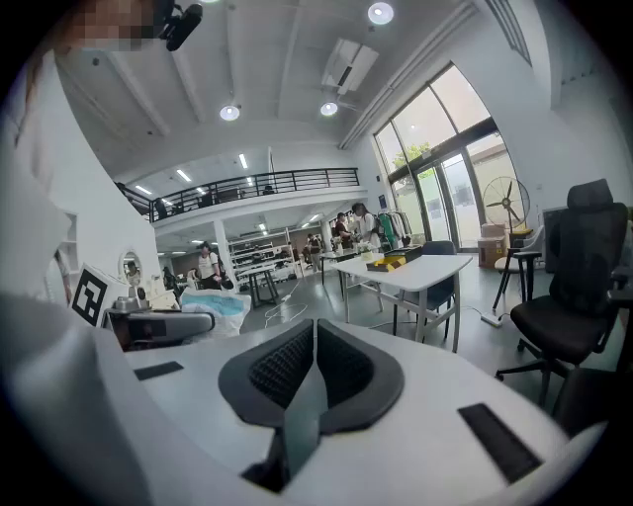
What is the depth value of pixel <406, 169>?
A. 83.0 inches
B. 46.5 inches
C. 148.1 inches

C

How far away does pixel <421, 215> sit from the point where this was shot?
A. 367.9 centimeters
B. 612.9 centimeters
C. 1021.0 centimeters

A

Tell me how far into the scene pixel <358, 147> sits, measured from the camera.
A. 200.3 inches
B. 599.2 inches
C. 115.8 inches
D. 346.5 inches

A

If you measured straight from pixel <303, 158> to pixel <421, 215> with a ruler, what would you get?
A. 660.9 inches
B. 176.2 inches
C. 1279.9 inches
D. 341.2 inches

B

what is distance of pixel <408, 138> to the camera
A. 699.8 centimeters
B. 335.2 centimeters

B

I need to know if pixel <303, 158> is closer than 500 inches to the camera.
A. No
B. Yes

B

